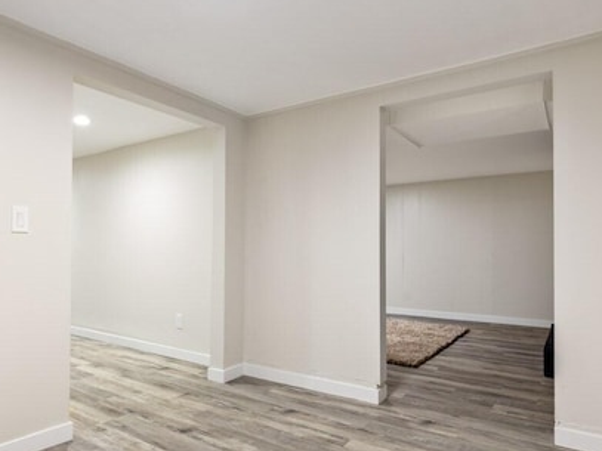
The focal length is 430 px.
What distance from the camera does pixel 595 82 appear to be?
2.61 m

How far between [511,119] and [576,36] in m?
0.99

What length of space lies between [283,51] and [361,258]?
4.91ft

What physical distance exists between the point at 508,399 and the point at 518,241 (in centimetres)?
415

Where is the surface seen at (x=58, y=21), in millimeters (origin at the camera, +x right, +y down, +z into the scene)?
(-1212, -1020, 2070)

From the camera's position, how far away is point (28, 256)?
206cm

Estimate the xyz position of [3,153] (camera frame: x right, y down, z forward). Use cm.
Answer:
(-147, -36, 198)

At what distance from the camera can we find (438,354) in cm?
478

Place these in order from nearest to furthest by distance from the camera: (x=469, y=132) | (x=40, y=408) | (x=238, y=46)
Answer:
(x=40, y=408), (x=238, y=46), (x=469, y=132)

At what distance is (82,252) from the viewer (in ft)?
16.3

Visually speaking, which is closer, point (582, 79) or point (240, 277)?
point (582, 79)

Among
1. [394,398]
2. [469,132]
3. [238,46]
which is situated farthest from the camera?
[469,132]

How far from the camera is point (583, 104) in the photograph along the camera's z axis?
2630mm

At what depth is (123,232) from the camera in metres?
4.62

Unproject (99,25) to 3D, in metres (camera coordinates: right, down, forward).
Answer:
(-1.03, -1.02, 2.14)

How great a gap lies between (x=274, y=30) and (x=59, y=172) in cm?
138

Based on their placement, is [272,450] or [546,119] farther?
[546,119]

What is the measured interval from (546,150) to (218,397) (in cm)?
467

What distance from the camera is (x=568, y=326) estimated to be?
8.44 ft

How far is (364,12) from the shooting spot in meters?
2.21

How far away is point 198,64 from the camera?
267cm

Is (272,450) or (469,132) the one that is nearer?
(272,450)

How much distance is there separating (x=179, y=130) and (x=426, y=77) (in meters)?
2.28
